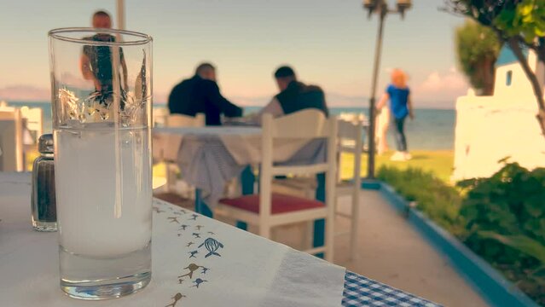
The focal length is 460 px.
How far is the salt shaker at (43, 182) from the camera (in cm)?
64.1
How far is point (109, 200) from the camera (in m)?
0.396
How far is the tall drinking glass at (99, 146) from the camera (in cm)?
40.2
